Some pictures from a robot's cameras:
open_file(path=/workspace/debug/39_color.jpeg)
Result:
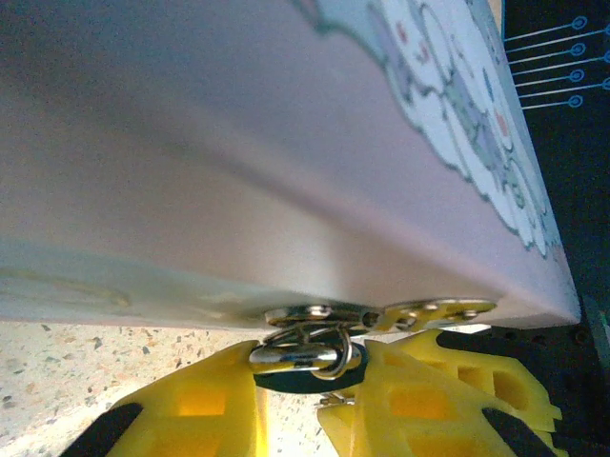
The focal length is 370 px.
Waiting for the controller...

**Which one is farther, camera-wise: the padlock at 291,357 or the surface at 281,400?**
The surface at 281,400

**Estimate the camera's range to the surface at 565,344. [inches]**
5.0 in

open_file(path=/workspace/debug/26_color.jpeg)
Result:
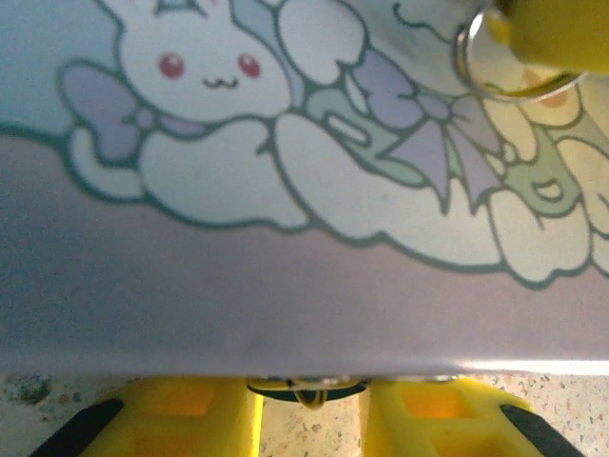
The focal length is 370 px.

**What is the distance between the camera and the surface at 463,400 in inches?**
2.6 in

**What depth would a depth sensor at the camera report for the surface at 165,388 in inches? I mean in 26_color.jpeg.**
2.7 in

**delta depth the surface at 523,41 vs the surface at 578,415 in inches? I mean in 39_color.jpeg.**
18.3 in

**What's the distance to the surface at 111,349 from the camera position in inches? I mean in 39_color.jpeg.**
4.6 in

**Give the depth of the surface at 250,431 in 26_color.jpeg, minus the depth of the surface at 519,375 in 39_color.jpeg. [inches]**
-1.5 in

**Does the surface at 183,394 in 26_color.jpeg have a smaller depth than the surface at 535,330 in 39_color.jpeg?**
Yes

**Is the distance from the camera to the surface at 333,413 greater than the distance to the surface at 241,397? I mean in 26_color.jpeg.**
Yes

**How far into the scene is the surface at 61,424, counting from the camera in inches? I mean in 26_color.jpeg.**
3.1 in

